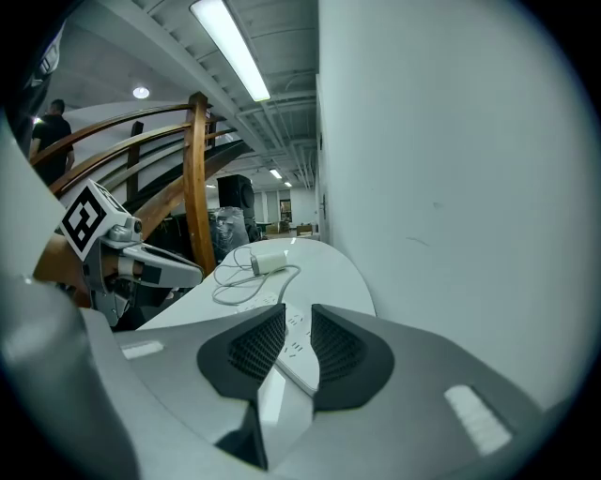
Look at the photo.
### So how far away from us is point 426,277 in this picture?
0.141 m

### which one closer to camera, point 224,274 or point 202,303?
Point 202,303

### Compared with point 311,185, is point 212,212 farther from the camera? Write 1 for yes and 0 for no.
0

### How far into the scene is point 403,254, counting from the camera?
0.198 m

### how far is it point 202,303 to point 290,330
0.263 m

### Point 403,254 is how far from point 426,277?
0.062 m

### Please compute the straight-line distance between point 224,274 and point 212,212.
1.319 m

